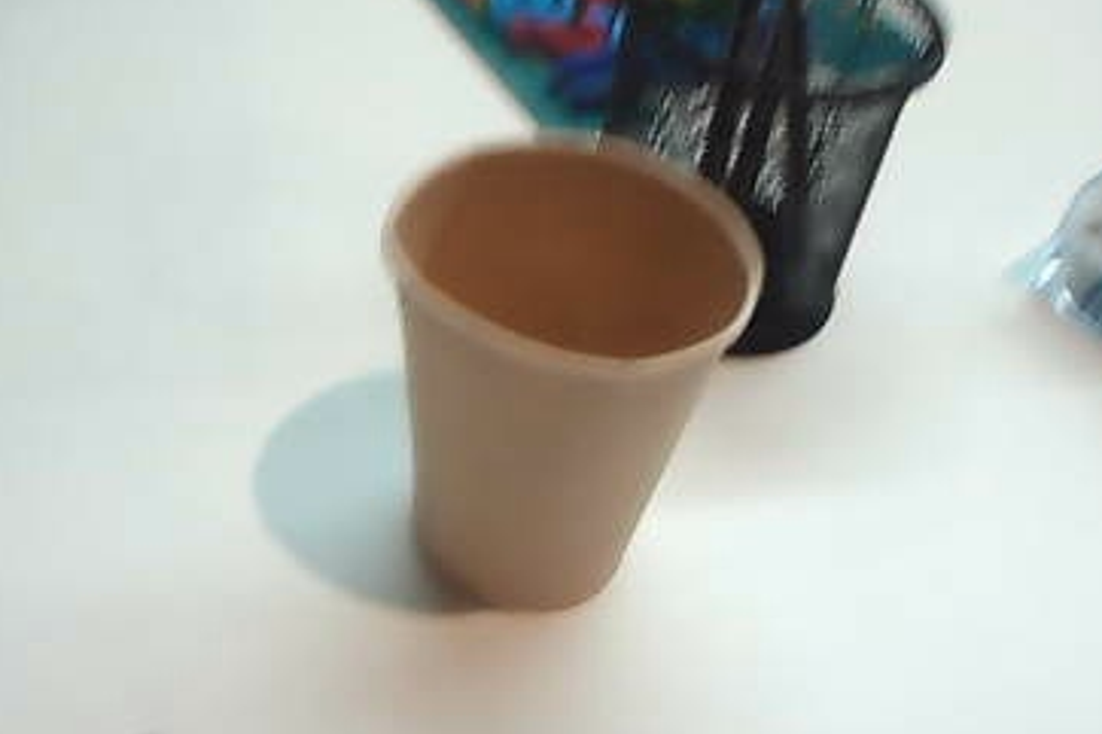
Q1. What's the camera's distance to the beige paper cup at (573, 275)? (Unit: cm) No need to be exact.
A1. 32 centimetres.

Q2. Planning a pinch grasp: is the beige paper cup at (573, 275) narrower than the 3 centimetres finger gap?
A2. No.

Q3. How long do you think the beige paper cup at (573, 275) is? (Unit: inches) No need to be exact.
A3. 4 inches.

